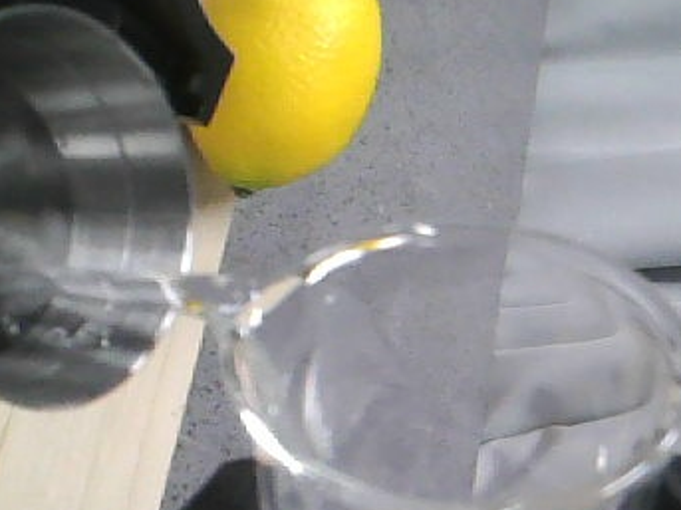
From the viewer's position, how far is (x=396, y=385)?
0.390ft

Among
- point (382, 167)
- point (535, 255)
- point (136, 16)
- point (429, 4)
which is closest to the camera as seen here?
point (535, 255)

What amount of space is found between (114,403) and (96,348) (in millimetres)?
183

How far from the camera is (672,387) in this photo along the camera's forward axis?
97mm

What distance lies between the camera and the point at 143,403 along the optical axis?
1.064 feet

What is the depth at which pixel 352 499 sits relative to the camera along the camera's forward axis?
84mm

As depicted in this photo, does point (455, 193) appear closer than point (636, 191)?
Yes

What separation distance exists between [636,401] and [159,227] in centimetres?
7.2

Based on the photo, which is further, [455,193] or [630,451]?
[455,193]

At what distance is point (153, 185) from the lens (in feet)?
0.459

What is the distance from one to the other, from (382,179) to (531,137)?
253 mm

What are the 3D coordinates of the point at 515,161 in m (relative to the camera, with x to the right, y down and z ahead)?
(0.126, -0.068, 0.697)

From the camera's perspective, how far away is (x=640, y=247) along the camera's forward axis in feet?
2.136

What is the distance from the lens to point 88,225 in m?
0.140

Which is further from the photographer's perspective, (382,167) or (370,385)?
(382,167)

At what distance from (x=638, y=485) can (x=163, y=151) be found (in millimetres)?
81

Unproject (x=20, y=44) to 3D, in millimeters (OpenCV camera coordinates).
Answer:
(-37, -25, 121)

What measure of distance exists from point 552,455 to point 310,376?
34 mm

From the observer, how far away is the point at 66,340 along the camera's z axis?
0.448 feet

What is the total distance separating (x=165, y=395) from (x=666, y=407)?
0.255 m

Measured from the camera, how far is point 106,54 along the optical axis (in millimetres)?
127

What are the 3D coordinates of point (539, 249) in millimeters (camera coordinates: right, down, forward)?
(22, -1, 108)

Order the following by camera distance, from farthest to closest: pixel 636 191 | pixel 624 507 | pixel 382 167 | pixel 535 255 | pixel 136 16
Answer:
pixel 636 191 > pixel 382 167 > pixel 136 16 > pixel 535 255 > pixel 624 507
